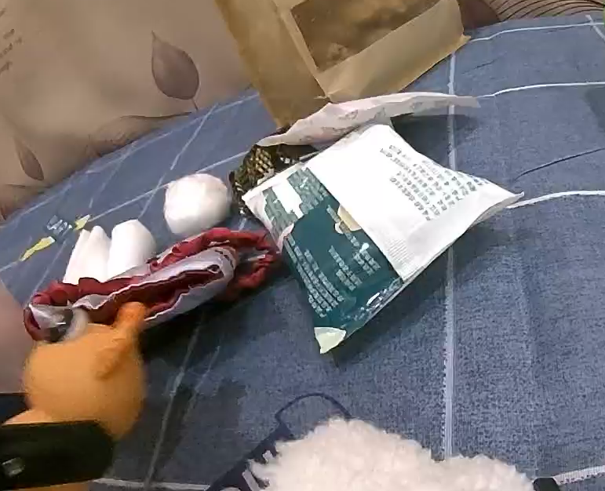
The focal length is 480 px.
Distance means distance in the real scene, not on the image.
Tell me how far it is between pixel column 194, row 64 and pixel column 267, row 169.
295 millimeters
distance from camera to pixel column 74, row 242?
436 millimeters
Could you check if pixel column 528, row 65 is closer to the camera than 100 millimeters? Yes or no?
no
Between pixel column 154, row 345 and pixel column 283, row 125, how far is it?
206 millimeters
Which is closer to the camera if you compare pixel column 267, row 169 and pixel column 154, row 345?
pixel column 154, row 345
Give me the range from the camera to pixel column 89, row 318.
180 millimeters
